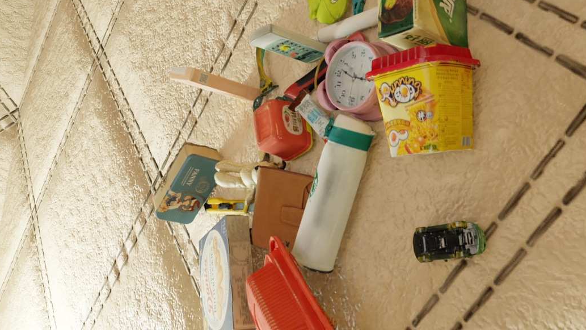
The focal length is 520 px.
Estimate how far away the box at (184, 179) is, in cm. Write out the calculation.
Opposite edges: (208, 146), (169, 221)
True span across the view ≈ 17.0 cm
Apparent span = √((208 − 169)² + (221 − 146)²) = 85 px
Distance = focal length × true span / apparent span = 520 × 17.0 / 85 = 104.0 cm
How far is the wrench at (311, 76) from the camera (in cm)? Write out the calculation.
Opposite edges: (255, 58), (367, 40)
True span across the view ≈ 19.3 cm
Apparent span = √((367 − 255)² + (58 − 40)²) = 113 px
Distance = focal length × true span / apparent span = 520 × 19.3 / 113 = 88.8 cm
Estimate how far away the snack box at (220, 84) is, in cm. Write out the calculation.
Opposite edges: (171, 70), (258, 96)
True span across the view ≈ 17.1 cm
Apparent span = √((258 − 171)² + (96 − 70)²) = 91 px
Distance = focal length × true span / apparent span = 520 × 17.1 / 91 = 97.7 cm
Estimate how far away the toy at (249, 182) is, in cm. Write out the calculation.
Opposite edges: (215, 167), (285, 167)
True span across the view ≈ 12.5 cm
Apparent span = 285 − 215 = 70 px
Distance = focal length × true span / apparent span = 520 × 12.5 / 70 = 92.9 cm
